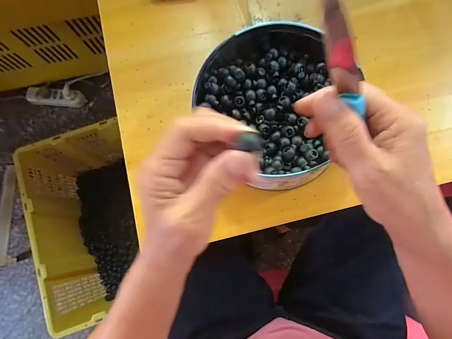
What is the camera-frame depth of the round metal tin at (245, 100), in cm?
32.3
